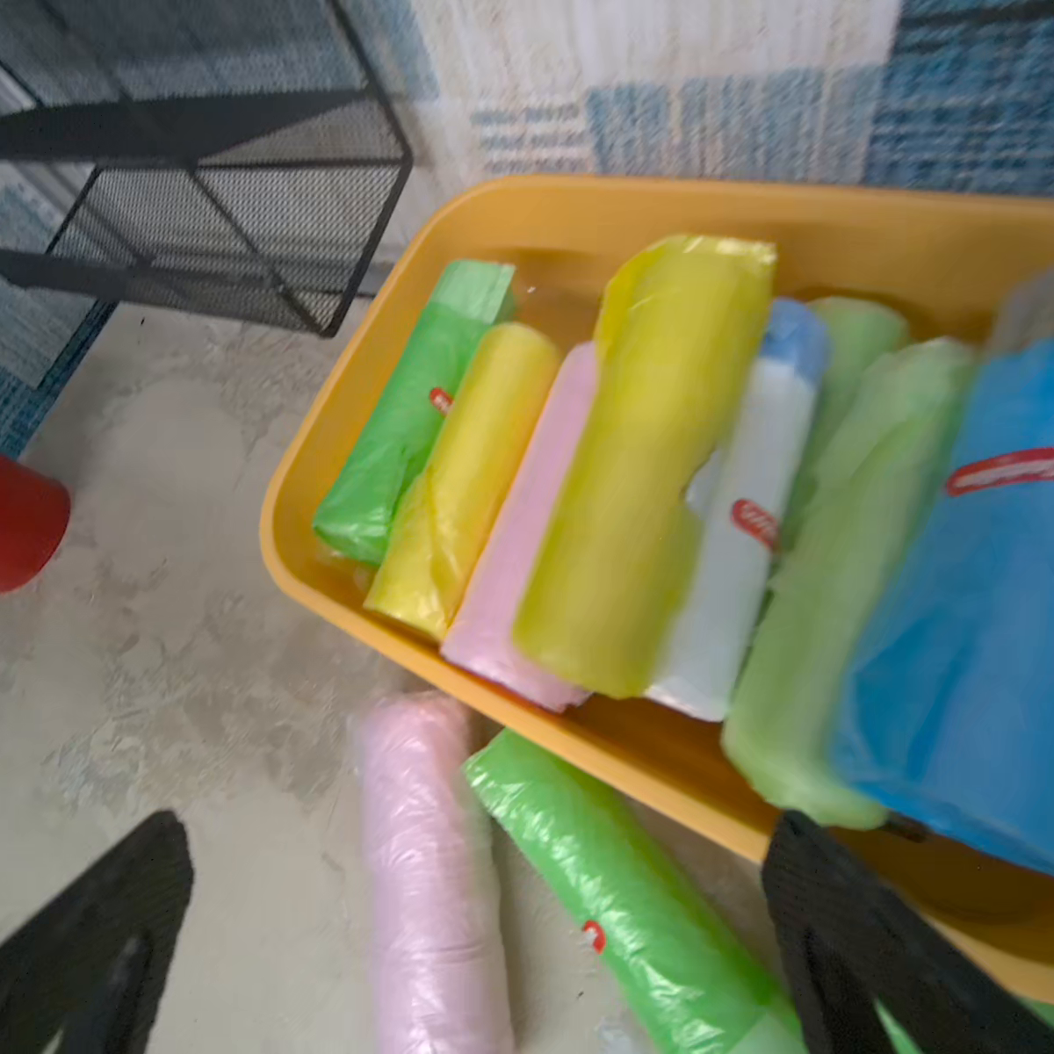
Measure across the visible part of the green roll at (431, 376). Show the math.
Actual size ≈ 14.9 cm
Opposite edges: (340, 553), (491, 262)
Size in the image = √((491 − 340)² + (553 − 262)²) = 328 px
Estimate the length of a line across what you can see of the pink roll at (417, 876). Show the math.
Actual size ≈ 4.9 cm
Opposite edges: (373, 879), (493, 871)
Size in the image = √((493 − 373)² + (879 − 871)²) = 120 px
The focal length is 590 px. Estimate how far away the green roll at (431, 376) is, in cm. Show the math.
Distance = focal length × actual size ÷ size in the image = 590 × 14.9 ÷ 328 = 26.8 cm
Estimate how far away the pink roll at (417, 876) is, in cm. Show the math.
Distance = focal length × actual size ÷ size in the image = 590 × 4.9 ÷ 120 = 24.1 cm
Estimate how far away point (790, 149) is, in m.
0.282
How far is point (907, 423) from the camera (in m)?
0.188
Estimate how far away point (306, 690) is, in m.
0.338
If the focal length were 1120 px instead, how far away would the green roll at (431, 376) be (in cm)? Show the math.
Distance = focal length × actual size ÷ size in the image = 1120 × 14.9 ÷ 328 = 50.9 cm
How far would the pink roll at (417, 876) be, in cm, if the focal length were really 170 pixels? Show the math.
Distance = focal length × actual size ÷ size in the image = 170 × 4.9 ÷ 120 = 6.9 cm
